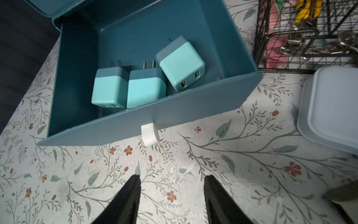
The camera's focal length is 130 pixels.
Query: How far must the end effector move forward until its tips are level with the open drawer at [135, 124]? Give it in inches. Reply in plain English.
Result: Along the tool axis, the open drawer at [135, 124] sits beyond the tool tip by 1.4 in.
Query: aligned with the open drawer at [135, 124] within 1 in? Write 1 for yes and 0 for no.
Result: 0
